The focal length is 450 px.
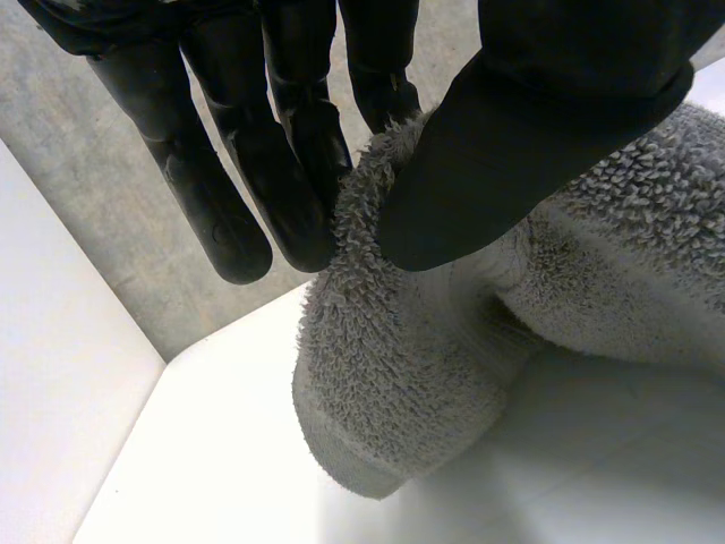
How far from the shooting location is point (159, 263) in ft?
2.187

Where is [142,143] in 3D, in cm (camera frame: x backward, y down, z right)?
(-62.3, -18.7, -31.2)

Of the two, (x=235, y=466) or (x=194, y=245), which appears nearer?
(x=235, y=466)

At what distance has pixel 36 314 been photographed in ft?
1.571

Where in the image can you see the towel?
(419,375)

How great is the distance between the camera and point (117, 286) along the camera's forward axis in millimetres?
661

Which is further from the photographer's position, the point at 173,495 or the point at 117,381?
the point at 117,381

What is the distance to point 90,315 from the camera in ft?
1.871

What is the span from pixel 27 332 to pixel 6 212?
168mm

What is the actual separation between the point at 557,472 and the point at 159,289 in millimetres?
627

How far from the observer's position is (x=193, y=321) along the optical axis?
697 millimetres

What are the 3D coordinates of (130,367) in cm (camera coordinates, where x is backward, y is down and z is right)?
(-59.4, 12.4, -31.3)

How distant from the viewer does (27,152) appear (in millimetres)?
598

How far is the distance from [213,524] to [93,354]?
1.103 ft

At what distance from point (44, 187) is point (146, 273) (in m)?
0.176

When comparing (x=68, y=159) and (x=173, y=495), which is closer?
(x=173, y=495)

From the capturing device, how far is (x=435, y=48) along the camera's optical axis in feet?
2.172

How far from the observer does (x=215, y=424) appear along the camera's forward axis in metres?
0.423
